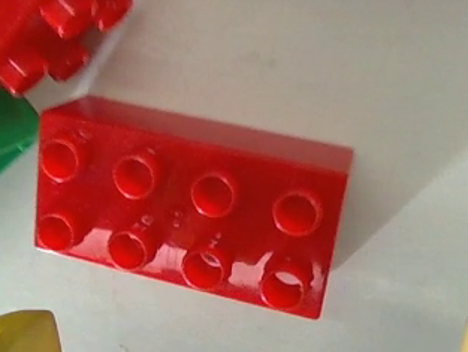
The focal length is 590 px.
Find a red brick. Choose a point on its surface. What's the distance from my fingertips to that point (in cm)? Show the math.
Where the fingertips would meet: at (261, 340), depth ≈ 9.4 cm
Red brick: at (190, 205), depth ≈ 11.5 cm
Ahead = object depth − fingertip depth = 11.5 − 9.4 = 2.1 cm
Right of the fingertips ≈ -1.3 cm
Down from the fingertips ≈ -1.9 cm
Distance = √(ahead² + right² + down²) = √(2.1² + (-1.3)² + (-1.9)²) = 3.1 cm
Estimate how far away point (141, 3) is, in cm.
12.9
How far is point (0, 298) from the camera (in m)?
0.157
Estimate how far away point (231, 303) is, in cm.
14.2
